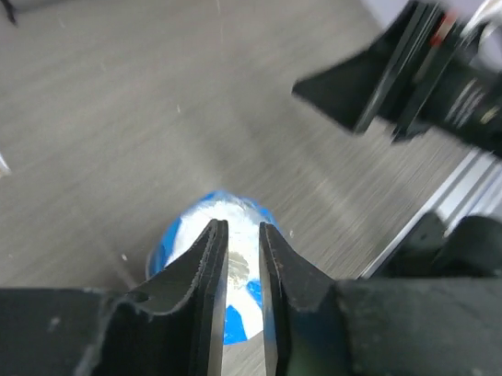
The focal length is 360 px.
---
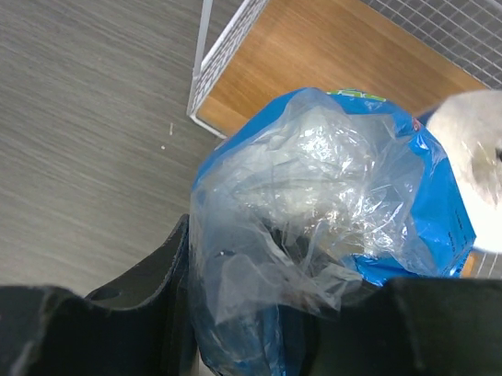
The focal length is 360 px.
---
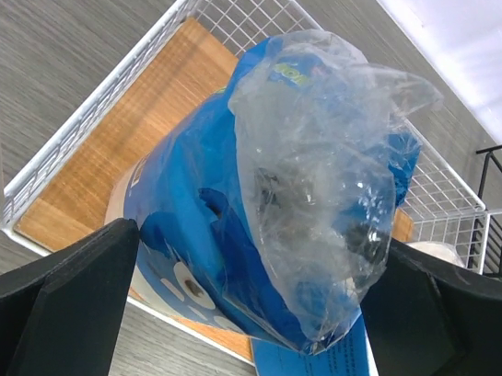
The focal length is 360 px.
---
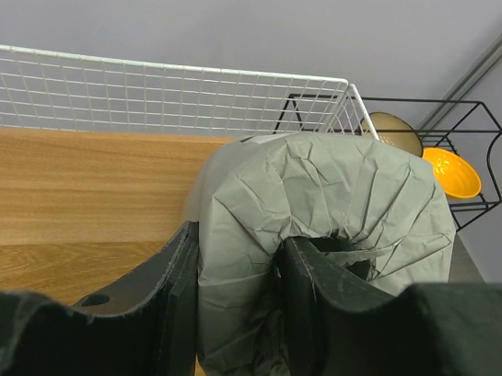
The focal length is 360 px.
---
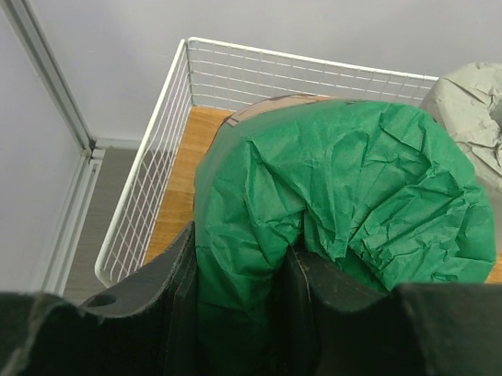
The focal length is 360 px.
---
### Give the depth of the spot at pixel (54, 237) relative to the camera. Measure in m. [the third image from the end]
0.201 m

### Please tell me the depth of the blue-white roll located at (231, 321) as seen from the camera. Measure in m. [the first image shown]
0.264 m

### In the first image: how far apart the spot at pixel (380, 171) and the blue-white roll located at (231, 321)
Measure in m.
0.323 m

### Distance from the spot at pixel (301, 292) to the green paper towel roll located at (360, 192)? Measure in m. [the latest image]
0.037 m

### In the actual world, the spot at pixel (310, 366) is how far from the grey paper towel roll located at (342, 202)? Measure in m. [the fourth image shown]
0.061 m

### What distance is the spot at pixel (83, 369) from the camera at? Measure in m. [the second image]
0.046 m

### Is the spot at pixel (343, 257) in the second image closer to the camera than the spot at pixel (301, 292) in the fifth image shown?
nope

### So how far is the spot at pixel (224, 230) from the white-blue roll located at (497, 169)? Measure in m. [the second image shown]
0.199 m

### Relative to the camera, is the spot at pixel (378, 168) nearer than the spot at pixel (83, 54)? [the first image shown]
nope

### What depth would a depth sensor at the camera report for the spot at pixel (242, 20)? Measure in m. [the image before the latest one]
0.571 m

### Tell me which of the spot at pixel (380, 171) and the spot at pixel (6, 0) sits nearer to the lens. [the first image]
the spot at pixel (6, 0)

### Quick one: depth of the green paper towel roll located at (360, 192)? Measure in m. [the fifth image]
0.107 m

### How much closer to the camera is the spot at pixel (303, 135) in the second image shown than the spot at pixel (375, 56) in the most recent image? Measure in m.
0.514 m

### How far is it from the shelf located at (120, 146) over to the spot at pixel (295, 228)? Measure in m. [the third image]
0.176 m

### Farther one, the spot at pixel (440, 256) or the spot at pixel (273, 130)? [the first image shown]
the spot at pixel (273, 130)

